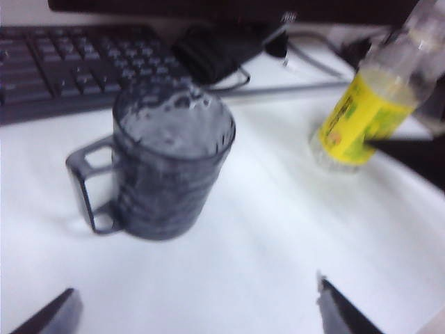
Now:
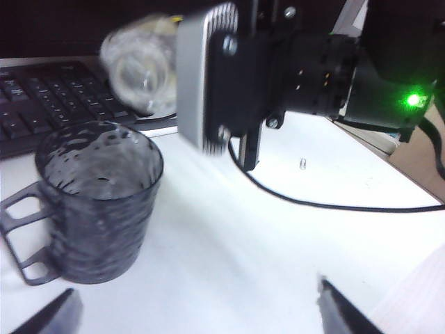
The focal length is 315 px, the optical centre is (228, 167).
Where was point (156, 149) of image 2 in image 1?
[227, 115]
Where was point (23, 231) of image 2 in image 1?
[92, 183]
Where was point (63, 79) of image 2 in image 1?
[132, 40]
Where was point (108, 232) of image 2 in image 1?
[174, 192]
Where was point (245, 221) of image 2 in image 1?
[303, 200]
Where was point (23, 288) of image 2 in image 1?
[90, 236]
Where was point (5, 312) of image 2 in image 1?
[71, 257]
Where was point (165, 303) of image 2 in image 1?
[220, 269]
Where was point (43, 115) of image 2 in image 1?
[113, 75]
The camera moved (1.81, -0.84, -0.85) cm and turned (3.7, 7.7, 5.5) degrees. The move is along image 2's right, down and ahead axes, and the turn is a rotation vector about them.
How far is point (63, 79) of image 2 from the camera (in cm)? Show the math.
Match in image 1: (132, 40)
Lens distortion: small
With the camera's turn undone = (132, 40) rotated by (-3.7, -7.7, -5.5) degrees = (75, 69)
Disparity in x = 75 - 63 = 12 px
Pixels from centre = 75 - 228 = -153 px
Depth = (focal length × move right - pixels from centre × move ahead) / disparity = (315 × 1.81 - (-153) × (-0.85)) / 12 = (570.15 - 130.05) / 12 = 440.1 / 12 = 36.7 cm
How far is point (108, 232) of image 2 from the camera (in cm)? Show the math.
Match in image 1: (174, 192)
Lens distortion: small
With the camera's turn undone = (174, 192) rotated by (-3.7, -7.7, -5.5) degrees = (132, 221)
Disparity in x = 132 - 108 = 24 px
Pixels from centre = 132 - 228 = -96 px
Depth = (focal length × move right - pixels from centre × move ahead) / disparity = (315 × 1.81 - (-96) × (-0.85)) / 24 = (570.15 - 81.6) / 24 = 488.55 / 24 = 20.4 cm
